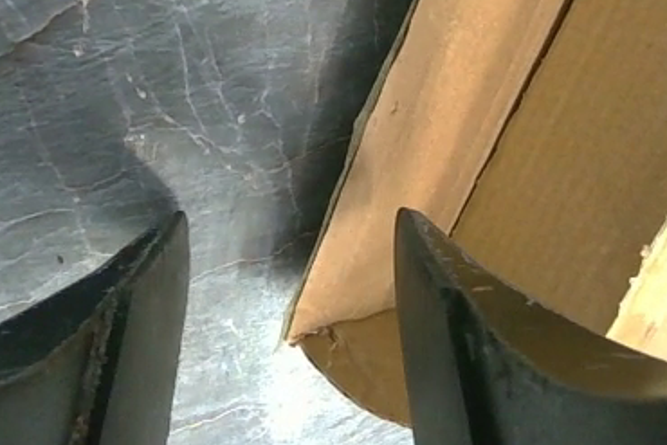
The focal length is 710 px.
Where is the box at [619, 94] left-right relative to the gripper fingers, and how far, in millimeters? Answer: Right: 71 mm
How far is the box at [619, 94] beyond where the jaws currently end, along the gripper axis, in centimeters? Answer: 2.3 cm
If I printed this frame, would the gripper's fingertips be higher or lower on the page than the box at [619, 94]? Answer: Lower
